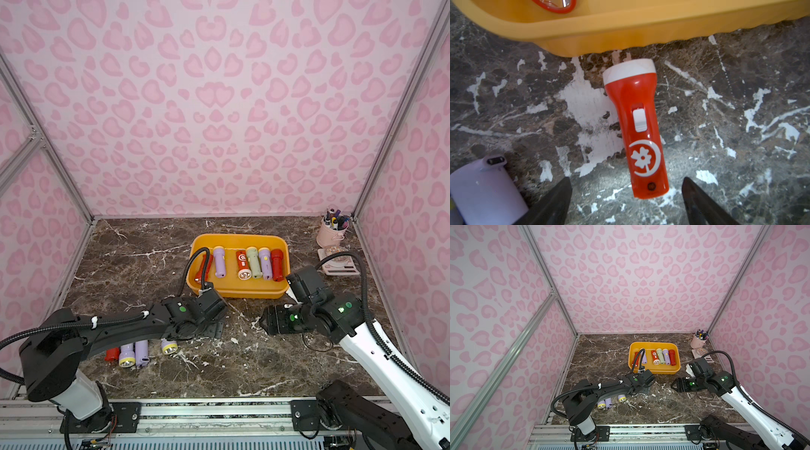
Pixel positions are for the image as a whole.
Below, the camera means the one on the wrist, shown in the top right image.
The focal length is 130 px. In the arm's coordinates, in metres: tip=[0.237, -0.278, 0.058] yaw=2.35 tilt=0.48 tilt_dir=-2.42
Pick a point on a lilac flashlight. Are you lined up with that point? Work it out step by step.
Lilac flashlight: at (485, 195)
Where the gripper would land: (625, 159)
Offset right in the picture ~ -0.126 m
Offset up in the picture ~ -0.018 m
Picture right, in the arm's axes = (cos(yaw), sin(yaw)) = (cos(2.35), sin(2.35)) = (-0.703, 0.711)
Picture up, in the arm's axes = (-sin(yaw), cos(yaw)) = (-0.711, -0.703)
Move = offset right * picture right + offset up * picture up = -0.126 * (-0.703, 0.711) + (-0.018) * (-0.711, -0.703) = (0.101, -0.077) m
Target = tip + move = (0.237, -0.278) + (0.101, -0.077) = (0.338, -0.355) m
Length of the move = sqrt(0.101**2 + (-0.077)**2) = 0.127 m
Lined up (within 0.02 m)? 0.127 >= 0.02, so no
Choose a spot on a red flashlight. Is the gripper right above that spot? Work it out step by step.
Red flashlight: at (634, 126)
Where the gripper would land: (625, 159)
Offset right in the picture ~ 0.006 m
Offset up in the picture ~ 0.039 m
Picture right, in the arm's axes = (cos(yaw), sin(yaw)) = (cos(2.35), sin(2.35)) = (-0.703, 0.711)
Picture up, in the arm's axes = (-sin(yaw), cos(yaw)) = (-0.711, -0.703)
Move = offset right * picture right + offset up * picture up = 0.006 * (-0.703, 0.711) + 0.039 * (-0.711, -0.703) = (-0.032, -0.023) m
Target = tip + move = (0.237, -0.278) + (-0.032, -0.023) = (0.205, -0.301) m
Length of the move = sqrt((-0.032)**2 + (-0.023)**2) = 0.039 m
Lined up (within 0.02 m)? 0.039 >= 0.02, so no
